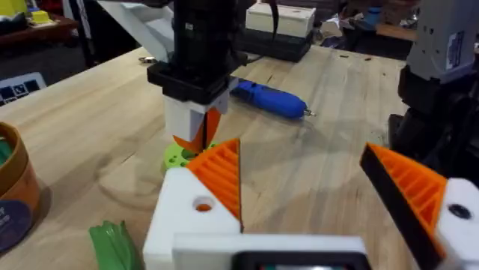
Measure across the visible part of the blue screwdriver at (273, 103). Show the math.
Real size ~ 4.5 cm
Edge pixels: (270, 112), (278, 90)
Apparent size = sqrt((278 - 270)**2 + (112 - 90)**2) = 23 px
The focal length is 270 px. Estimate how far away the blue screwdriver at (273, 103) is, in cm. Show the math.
Depth = focal length * real size / apparent size = 270 * 4.5 / 23 = 52.8 cm
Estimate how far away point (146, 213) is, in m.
0.34
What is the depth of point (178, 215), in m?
0.12
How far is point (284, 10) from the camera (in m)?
0.80
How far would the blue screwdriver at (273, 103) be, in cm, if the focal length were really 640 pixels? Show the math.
Depth = focal length * real size / apparent size = 640 * 4.5 / 23 = 125.2 cm
